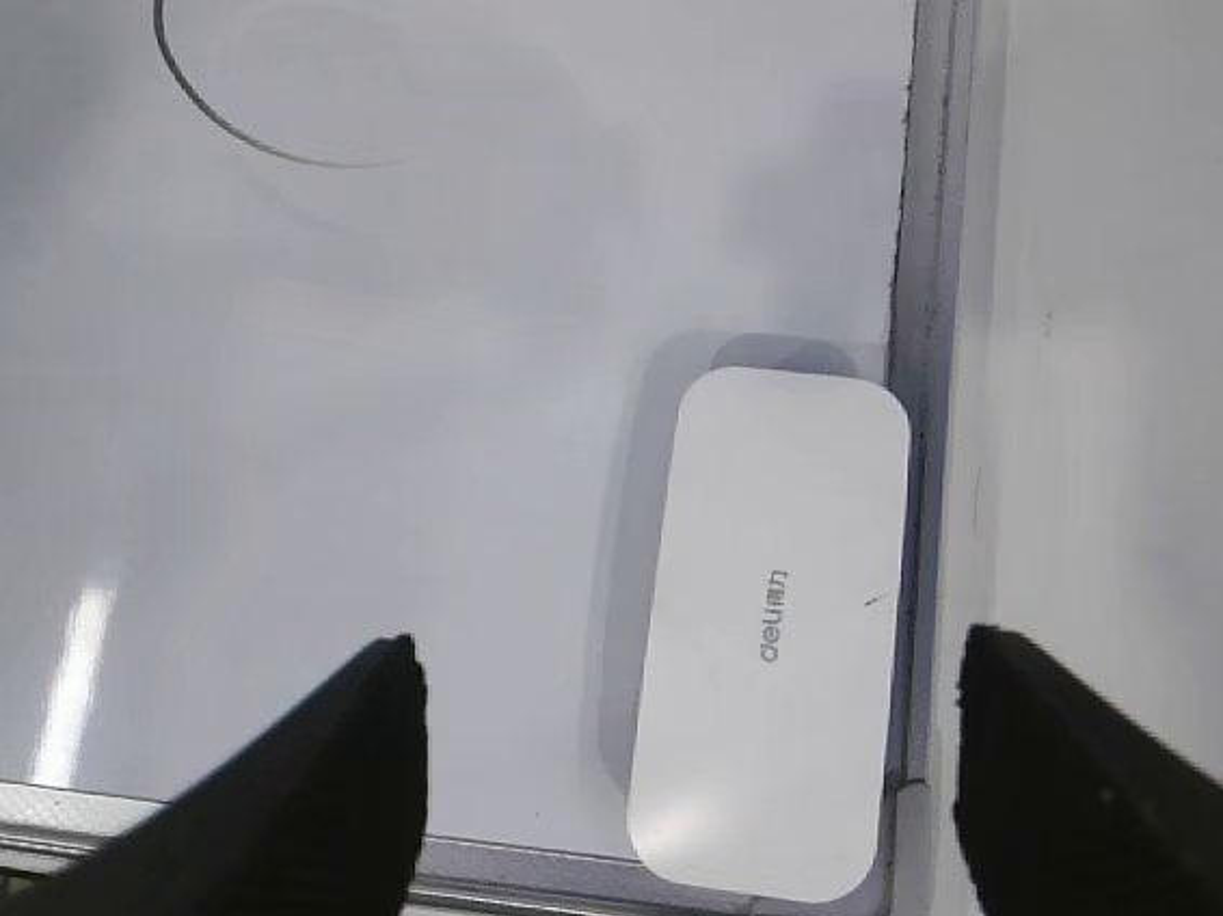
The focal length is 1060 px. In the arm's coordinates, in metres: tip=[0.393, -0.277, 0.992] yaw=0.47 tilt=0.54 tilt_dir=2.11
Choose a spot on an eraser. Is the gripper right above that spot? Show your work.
Eraser: pixel (772, 631)
Where the gripper would land: (701, 647)
Error right in the picture ≈ 0.017 m
Error up in the picture ≈ 0.003 m
Picture right, in the arm's axes = (cos(yaw), sin(yaw)) = (cos(0.47), sin(0.47)) = (0.892, 0.453)
Picture up, in the arm's axes = (-sin(yaw), cos(yaw)) = (-0.453, 0.892)
Move = error right · picture right + error up · picture up = 0.017 · (0.892, 0.453) + 0.003 · (-0.453, 0.892) = (0.014, 0.010) m
Target = tip + move = (0.393, -0.277) + (0.014, 0.010) = (0.407, -0.267) m
Length of the move = √(0.014² + 0.010²) = 0.017 m
Lined up (within 0.02 m)? 0.017 < 0.02, so yes
